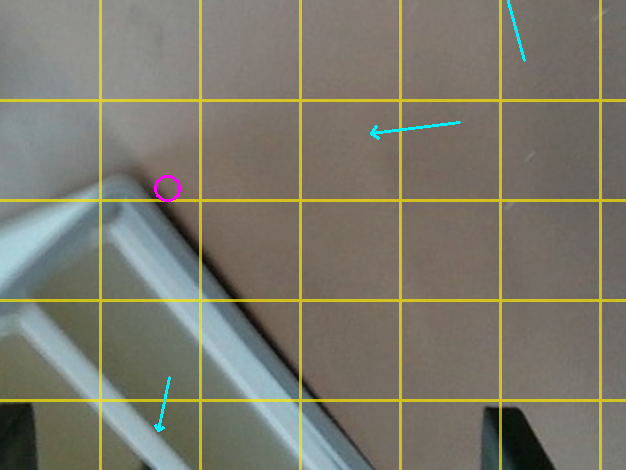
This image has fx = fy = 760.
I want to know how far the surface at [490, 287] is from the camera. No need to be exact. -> Looks like 31 centimeters.
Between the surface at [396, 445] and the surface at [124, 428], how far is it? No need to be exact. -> 16 centimeters
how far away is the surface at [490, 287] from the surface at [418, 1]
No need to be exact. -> I get 13 centimeters.
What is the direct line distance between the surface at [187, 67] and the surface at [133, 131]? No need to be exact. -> Close to 8 centimeters.
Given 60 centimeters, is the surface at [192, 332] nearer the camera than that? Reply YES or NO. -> YES.
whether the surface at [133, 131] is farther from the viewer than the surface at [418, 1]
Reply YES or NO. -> YES.
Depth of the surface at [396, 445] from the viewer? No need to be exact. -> Depth: 46 centimeters.
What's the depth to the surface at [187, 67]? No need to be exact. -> About 33 centimeters.
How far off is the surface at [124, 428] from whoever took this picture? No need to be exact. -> About 40 centimeters.
